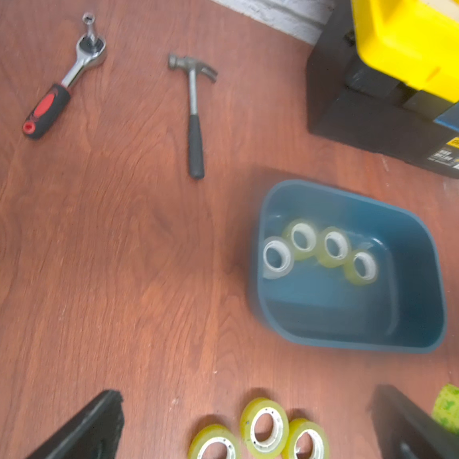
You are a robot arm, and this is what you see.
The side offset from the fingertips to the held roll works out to 15 centimeters right.
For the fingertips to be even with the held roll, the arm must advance 6 centimeters.
